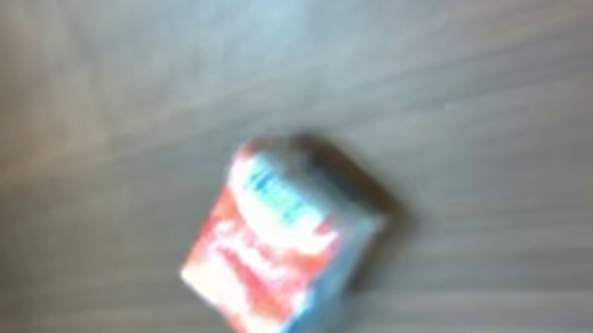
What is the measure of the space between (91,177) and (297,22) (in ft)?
0.511

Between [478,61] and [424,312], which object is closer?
[478,61]

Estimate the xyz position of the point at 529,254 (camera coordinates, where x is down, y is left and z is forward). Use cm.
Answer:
(2.9, -7.3, 23.8)

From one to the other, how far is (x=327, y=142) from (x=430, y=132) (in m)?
0.041

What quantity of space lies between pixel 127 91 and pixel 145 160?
35 millimetres

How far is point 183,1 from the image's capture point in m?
0.306

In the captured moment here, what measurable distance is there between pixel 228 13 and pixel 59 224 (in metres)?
0.178

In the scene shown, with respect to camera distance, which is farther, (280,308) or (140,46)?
(140,46)

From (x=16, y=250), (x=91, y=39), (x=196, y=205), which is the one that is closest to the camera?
(x=196, y=205)

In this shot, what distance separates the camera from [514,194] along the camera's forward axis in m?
0.238

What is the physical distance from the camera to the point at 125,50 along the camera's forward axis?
13.11 inches

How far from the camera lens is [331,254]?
253mm

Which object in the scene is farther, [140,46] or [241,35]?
[140,46]

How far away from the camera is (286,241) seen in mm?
257

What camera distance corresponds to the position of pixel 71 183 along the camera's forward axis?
0.380 metres

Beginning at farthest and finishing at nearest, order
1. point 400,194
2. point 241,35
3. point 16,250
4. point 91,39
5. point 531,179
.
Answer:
point 16,250, point 91,39, point 241,35, point 400,194, point 531,179

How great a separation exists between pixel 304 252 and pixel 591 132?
96 millimetres

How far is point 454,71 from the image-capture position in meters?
0.243

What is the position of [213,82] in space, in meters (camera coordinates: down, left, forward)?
(-0.036, 0.036, 0.304)

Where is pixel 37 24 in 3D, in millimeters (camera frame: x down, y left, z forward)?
(-78, 141, 372)

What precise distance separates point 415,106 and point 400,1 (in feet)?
0.115

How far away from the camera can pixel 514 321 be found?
0.803ft

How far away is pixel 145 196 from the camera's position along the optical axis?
13.57 inches
